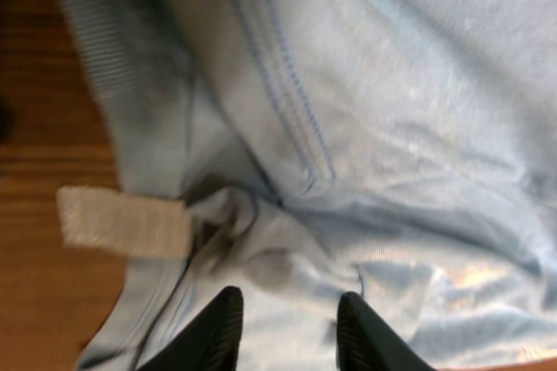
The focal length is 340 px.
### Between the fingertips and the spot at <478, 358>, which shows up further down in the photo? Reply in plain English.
The spot at <478, 358> is further down in the photo.

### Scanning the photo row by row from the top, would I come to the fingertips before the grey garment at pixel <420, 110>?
No.

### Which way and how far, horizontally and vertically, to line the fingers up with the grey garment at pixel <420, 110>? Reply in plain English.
Approximately 4.8 centimetres to the right and 4.1 centimetres up.

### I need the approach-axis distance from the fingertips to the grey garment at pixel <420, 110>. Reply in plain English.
The grey garment at pixel <420, 110>: 5.4 centimetres.

